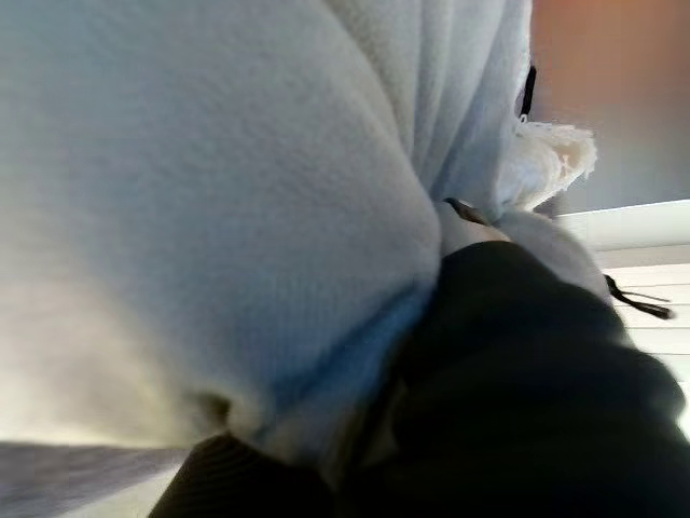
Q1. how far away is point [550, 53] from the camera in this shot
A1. Point [550, 53] sits about 0.708 meters away.

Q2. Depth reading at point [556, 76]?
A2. I'd say 0.703 meters.

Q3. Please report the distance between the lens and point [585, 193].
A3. About 0.679 meters from the camera.

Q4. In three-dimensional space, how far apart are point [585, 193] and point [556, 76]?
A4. About 0.260 meters apart.

